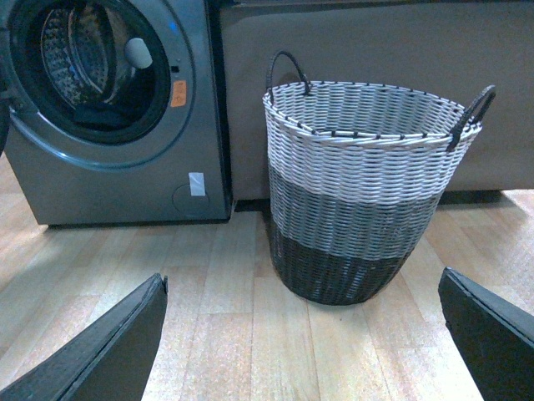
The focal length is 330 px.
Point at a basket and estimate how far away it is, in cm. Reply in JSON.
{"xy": [365, 156], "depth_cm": 54.8}
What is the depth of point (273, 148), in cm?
66.4
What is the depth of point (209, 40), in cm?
74.1
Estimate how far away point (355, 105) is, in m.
0.86
